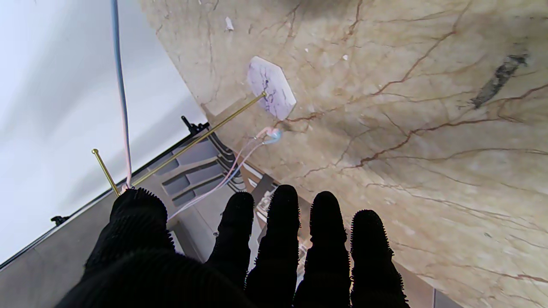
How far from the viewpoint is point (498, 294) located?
0.256 metres

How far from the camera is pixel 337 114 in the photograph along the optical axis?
28.0cm

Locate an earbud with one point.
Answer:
[272, 136]

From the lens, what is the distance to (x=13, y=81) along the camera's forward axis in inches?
42.13

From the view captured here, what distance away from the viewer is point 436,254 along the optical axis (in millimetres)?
300

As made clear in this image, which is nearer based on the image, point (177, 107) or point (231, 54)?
point (231, 54)

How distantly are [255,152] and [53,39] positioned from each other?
4.006 ft

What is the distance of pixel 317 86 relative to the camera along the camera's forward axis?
276 millimetres

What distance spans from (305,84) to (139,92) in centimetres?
136.8

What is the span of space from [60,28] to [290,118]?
4.499 feet

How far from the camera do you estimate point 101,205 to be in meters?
0.807

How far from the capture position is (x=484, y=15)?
0.423 ft

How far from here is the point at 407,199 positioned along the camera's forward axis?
0.279m

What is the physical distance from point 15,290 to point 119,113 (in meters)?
0.949

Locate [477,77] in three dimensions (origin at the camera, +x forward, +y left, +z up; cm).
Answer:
(15.0, -13.7, 5.5)

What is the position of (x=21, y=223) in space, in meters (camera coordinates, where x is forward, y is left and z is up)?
(1.284, 1.380, -0.344)

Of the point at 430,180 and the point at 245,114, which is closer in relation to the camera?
the point at 430,180
